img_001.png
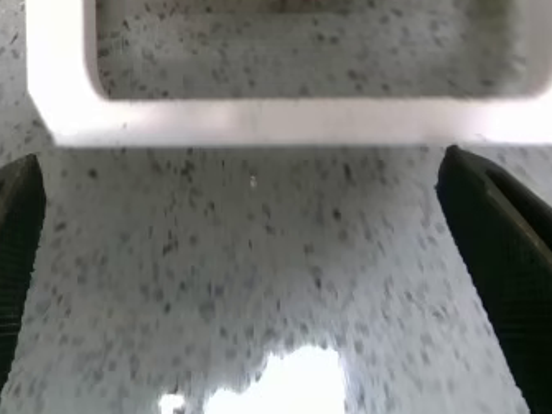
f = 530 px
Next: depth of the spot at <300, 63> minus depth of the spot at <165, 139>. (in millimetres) ~42 millimetres.
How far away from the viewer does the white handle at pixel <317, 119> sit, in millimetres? ~134 millimetres.
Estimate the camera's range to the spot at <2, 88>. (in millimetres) ~162 millimetres.
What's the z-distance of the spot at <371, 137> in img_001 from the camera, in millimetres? ~136 millimetres.
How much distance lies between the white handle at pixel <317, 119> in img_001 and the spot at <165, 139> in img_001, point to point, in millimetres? ~38 millimetres.
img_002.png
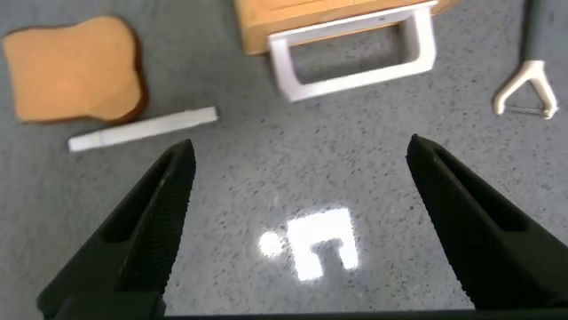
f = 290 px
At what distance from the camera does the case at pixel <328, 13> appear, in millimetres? ~220 millimetres.
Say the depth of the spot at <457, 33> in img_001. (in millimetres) ~179 millimetres.
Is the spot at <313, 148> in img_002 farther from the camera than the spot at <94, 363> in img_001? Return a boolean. True
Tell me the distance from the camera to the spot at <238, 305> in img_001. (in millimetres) ~176 millimetres.
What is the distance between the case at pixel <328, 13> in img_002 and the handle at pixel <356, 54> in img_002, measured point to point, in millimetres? ~87 millimetres.
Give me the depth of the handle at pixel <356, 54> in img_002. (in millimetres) ~296 millimetres.
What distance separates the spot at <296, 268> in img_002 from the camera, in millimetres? ~306 millimetres.
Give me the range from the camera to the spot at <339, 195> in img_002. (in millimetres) ~304 millimetres.
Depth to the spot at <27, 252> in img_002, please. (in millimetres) ~287 millimetres.
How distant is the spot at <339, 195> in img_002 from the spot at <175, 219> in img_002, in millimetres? ~232 millimetres.
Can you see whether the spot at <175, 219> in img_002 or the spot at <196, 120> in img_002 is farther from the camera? The spot at <196, 120> in img_002.
